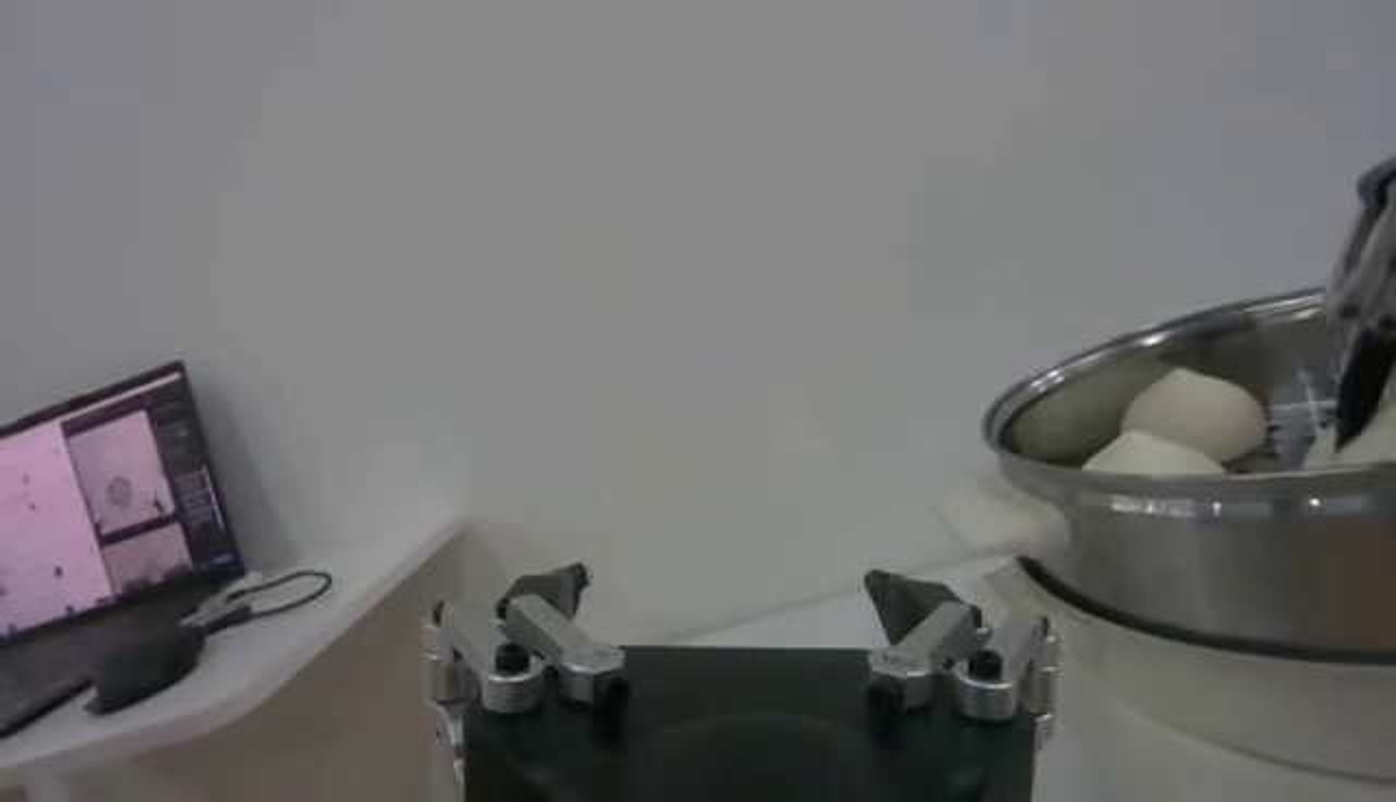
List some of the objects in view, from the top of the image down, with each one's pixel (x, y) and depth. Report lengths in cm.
- white steamed bun: [1220, 419], 41.7 cm
- white steamed bun: [1133, 452], 36.4 cm
- laptop: [114, 528], 78.9 cm
- stainless steel steamer pot: [1272, 556], 25.5 cm
- black computer mouse: [138, 672], 51.5 cm

